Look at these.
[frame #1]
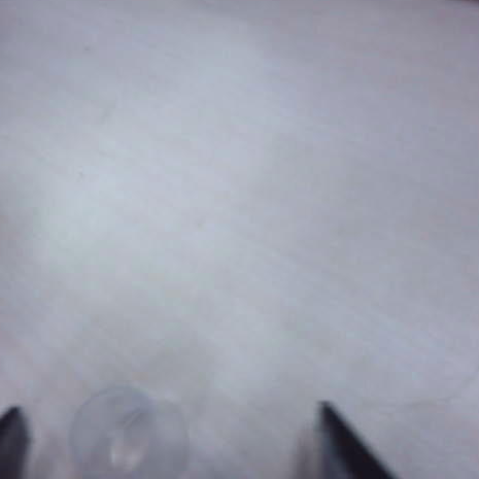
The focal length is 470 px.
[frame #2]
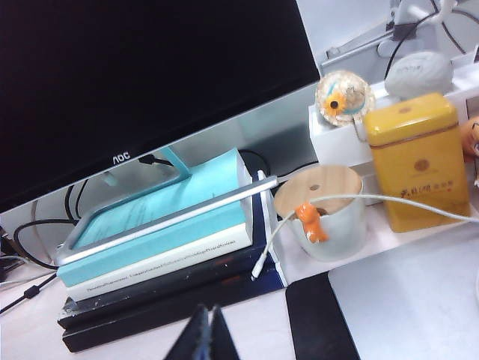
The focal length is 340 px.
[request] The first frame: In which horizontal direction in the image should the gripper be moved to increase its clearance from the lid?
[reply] Right
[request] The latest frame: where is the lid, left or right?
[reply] Right
